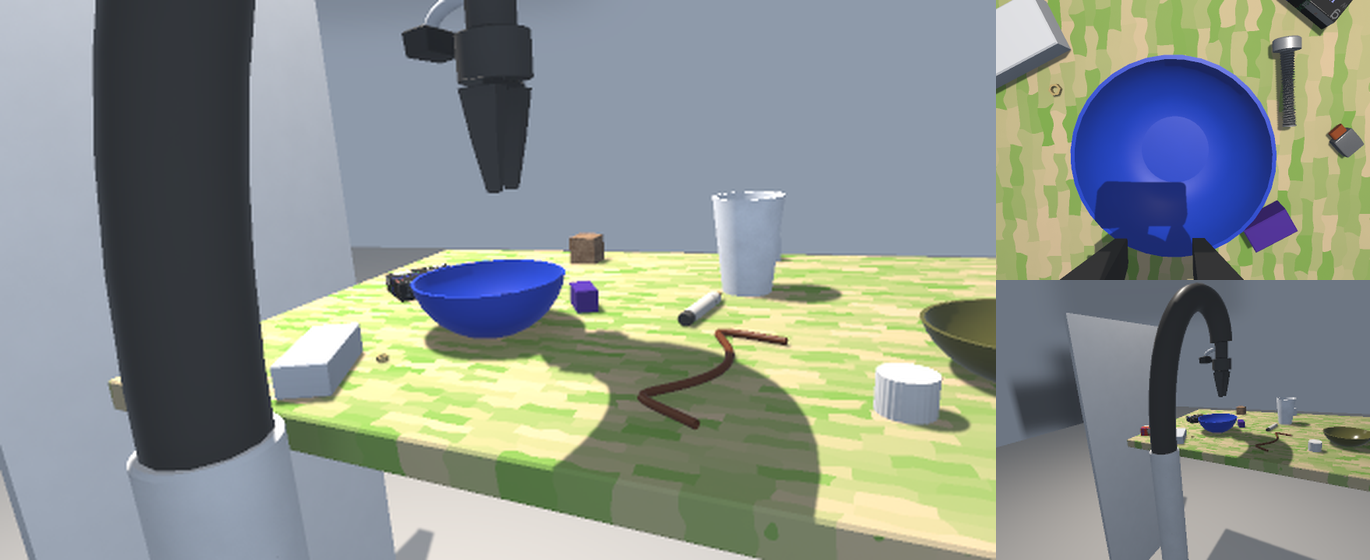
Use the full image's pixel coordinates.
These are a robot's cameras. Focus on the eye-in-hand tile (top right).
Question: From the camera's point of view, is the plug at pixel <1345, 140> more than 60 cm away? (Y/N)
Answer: N

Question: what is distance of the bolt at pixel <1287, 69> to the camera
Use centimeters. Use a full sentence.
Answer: From where the picture was taken, the bolt at pixel <1287, 69> is about 23.7 cm away.

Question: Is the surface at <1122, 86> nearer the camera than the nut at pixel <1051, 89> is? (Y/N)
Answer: Y

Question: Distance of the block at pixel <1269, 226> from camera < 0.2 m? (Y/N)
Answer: N

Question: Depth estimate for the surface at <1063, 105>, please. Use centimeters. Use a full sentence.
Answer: The z-distance from the camera to the surface at <1063, 105> is 25.8 cm.

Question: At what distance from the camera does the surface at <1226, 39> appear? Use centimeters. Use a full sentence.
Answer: Looking through the camera, the surface at <1226, 39> is about 24.9 cm away.

